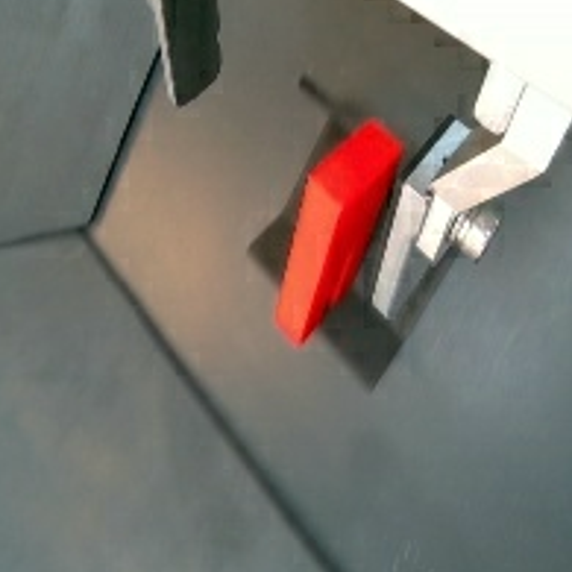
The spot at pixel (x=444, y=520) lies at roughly 33.9 cm from the camera.
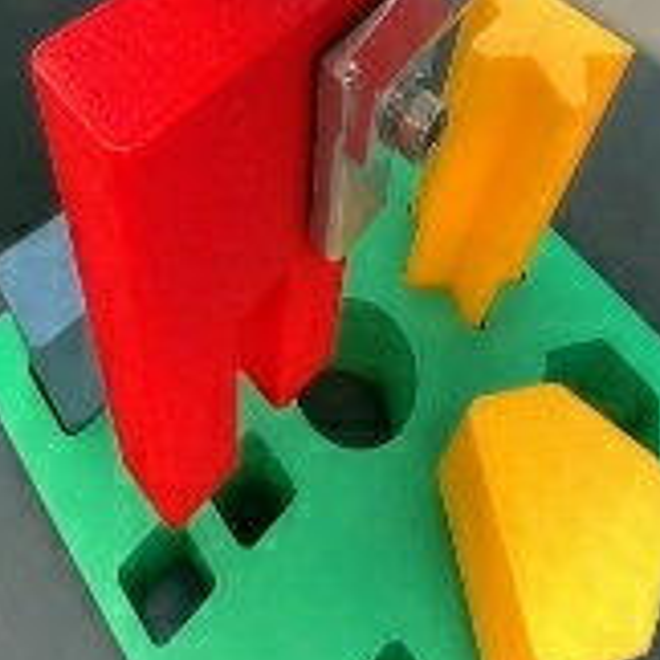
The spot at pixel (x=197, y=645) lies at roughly 21.8 cm from the camera.
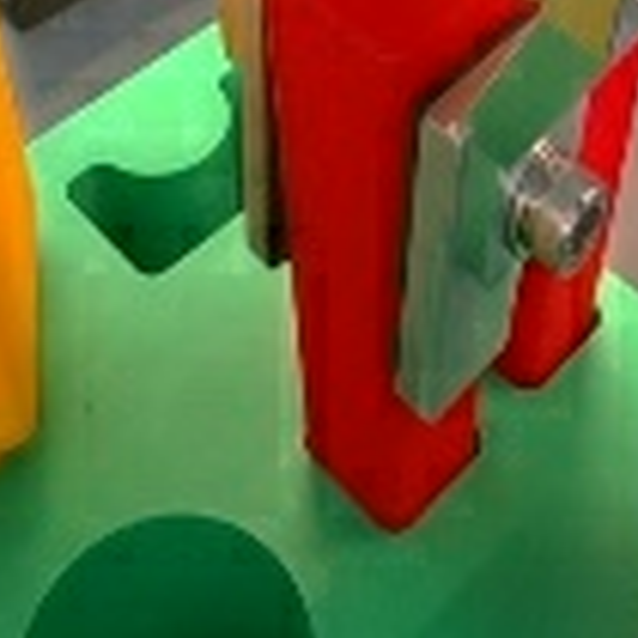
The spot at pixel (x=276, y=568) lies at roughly 17.5 cm from the camera.
